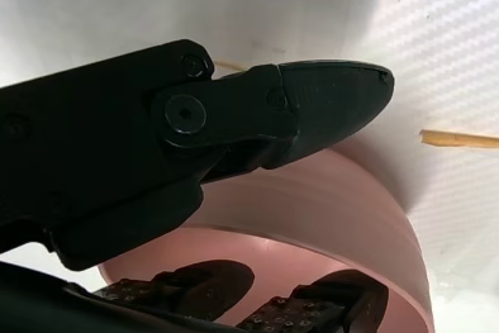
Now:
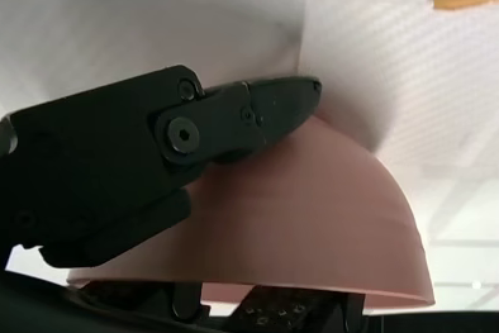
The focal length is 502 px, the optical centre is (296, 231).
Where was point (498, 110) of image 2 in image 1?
[473, 230]
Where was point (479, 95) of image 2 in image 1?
[457, 214]
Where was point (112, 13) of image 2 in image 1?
hidden
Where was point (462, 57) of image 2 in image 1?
[444, 182]
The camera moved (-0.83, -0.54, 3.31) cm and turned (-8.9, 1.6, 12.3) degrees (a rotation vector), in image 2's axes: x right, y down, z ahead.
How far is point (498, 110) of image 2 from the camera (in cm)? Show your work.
Same point in image 1: (473, 230)
Lens distortion: small
Without the rotation = (473, 230) rotated by (8.9, -1.6, -12.3) degrees = (448, 116)
Disparity in x = 448 - 498 = -50 px
Pixels from centre = 448 - 296 = 152 px
Depth = (focal length * move right - pixels from centre * move ahead) / disparity = (502 * (-0.83) - 152 * 3.31) / (-50) = (-416.66 - 503.12) / (-50) = -919.78 / (-50) = 18.4 cm
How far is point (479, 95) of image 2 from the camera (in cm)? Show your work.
Same point in image 1: (457, 214)
Lens distortion: small
Without the rotation = (457, 214) rotated by (8.9, -1.6, -12.3) degrees = (429, 103)
Disparity in x = 429 - 479 = -50 px
Pixels from centre = 429 - 296 = 133 px
Depth = (focal length * move right - pixels from centre * move ahead) / disparity = (502 * (-0.83) - 133 * 3.31) / (-50) = (-416.66 - 440.23) / (-50) = -856.89 / (-50) = 17.1 cm
